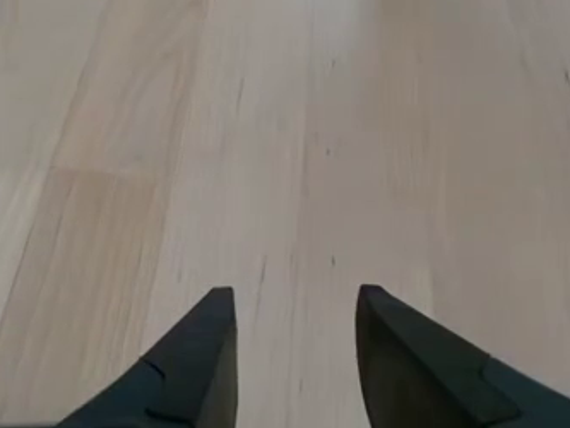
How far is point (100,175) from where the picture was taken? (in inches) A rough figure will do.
8 inches
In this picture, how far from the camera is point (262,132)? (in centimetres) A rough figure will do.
22 centimetres
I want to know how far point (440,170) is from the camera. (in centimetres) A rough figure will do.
22 centimetres
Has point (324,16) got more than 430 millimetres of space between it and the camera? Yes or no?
No
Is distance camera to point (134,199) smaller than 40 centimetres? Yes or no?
Yes
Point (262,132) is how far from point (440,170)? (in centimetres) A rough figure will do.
7 centimetres
